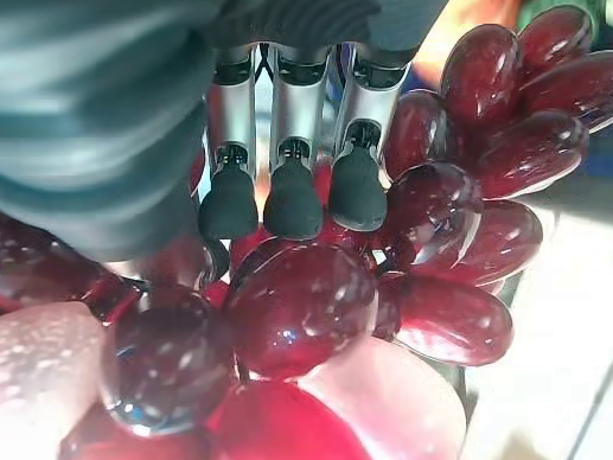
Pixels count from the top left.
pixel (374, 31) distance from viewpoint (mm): 76
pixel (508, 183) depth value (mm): 115
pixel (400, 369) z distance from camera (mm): 72
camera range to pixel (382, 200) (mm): 100
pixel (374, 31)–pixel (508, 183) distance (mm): 64
